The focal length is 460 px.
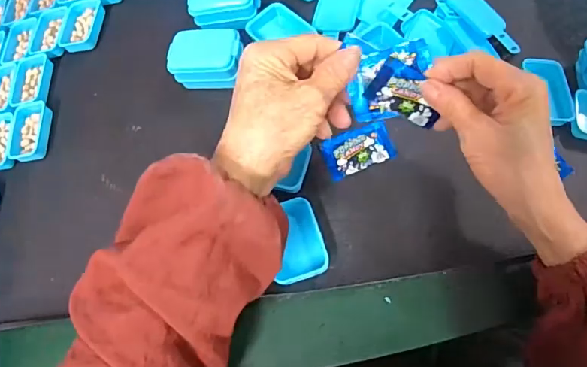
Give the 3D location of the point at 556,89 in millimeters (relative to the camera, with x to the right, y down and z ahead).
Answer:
(226, -87, 350)

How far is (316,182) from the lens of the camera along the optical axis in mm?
361

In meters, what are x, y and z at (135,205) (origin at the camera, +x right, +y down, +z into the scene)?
(-0.103, 0.013, 0.290)

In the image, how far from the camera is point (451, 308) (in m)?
0.320

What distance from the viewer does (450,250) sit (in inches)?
13.11

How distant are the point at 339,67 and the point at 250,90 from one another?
0.061 m

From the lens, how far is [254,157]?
0.256m

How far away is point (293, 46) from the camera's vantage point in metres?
0.276

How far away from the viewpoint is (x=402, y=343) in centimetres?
31.9

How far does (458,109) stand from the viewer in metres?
0.260

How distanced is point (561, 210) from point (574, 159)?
0.135 m

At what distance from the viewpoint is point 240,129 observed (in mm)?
258

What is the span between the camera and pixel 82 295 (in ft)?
0.875

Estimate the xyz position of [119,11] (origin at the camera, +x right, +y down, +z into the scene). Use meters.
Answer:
(-0.186, -0.187, 0.448)
